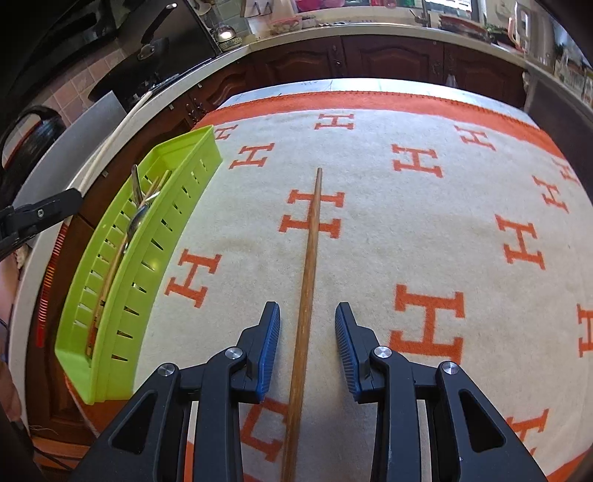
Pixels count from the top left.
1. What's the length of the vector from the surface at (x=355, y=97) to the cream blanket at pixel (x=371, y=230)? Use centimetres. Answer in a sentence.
The cream blanket at pixel (x=371, y=230) lies at a distance from the surface at (x=355, y=97) of about 25.1 cm.
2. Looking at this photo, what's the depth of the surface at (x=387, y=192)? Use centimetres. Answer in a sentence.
The range from the camera to the surface at (x=387, y=192) is 16.9 cm.
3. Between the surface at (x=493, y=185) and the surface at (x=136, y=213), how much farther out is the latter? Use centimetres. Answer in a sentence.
Measured from the camera, the surface at (x=136, y=213) sits behind the surface at (x=493, y=185) by 4.6 cm.
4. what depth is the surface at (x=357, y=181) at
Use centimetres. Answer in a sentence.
From the lens, the surface at (x=357, y=181) is about 18.1 cm away.
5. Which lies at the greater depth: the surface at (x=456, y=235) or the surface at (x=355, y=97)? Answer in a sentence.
Between the surface at (x=456, y=235) and the surface at (x=355, y=97), the object deeper in the scene is the surface at (x=355, y=97).
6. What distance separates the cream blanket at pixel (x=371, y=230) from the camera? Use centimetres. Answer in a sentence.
The depth of the cream blanket at pixel (x=371, y=230) is 15.4 cm.
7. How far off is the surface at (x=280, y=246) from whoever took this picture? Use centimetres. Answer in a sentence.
The camera sees the surface at (x=280, y=246) at a depth of 16.3 cm.
